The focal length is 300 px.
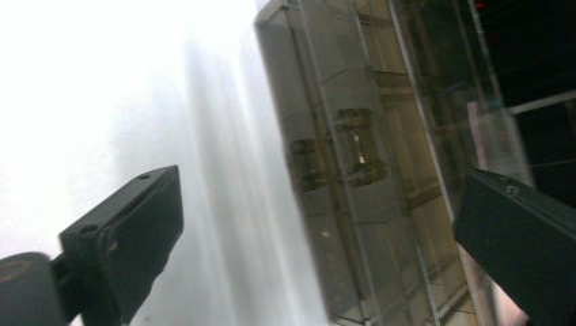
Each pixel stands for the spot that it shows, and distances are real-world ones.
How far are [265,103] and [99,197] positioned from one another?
0.398 ft

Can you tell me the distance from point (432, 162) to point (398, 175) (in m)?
0.02

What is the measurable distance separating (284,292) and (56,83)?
176mm

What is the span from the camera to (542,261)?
6.2 cm

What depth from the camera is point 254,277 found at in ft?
0.61

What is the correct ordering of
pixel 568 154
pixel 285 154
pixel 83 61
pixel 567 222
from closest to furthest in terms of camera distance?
pixel 567 222
pixel 83 61
pixel 285 154
pixel 568 154

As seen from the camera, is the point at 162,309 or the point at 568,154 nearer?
the point at 162,309

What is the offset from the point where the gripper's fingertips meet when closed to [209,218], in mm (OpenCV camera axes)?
(-55, 26, 64)

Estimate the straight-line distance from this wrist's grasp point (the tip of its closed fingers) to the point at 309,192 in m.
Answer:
0.10

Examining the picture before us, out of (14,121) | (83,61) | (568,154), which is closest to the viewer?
(14,121)

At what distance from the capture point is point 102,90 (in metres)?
0.15

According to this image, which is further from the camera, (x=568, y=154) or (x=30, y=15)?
(x=568, y=154)

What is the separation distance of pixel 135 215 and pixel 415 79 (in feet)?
0.46

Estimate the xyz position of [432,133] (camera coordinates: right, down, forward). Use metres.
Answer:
(0.074, -0.015, 0.151)

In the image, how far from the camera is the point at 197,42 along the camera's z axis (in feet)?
0.63

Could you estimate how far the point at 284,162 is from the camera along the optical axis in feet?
0.71

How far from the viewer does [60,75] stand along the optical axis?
5.69 inches

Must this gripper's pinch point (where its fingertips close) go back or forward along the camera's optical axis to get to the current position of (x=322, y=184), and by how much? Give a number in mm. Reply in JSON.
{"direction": "forward", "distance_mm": 86}

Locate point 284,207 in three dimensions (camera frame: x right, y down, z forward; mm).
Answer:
(-2, 32, 210)

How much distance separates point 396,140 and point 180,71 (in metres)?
0.13

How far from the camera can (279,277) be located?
19.6 cm

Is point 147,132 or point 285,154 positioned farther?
point 285,154

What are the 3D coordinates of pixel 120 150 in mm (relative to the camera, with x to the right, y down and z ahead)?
(-88, -7, 154)

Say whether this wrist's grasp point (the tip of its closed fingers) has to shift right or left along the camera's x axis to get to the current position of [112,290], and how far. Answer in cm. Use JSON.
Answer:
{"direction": "left", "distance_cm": 4.3}

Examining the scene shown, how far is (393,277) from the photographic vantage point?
0.537ft

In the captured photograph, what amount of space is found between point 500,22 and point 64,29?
190.6 cm

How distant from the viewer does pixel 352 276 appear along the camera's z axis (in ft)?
0.62
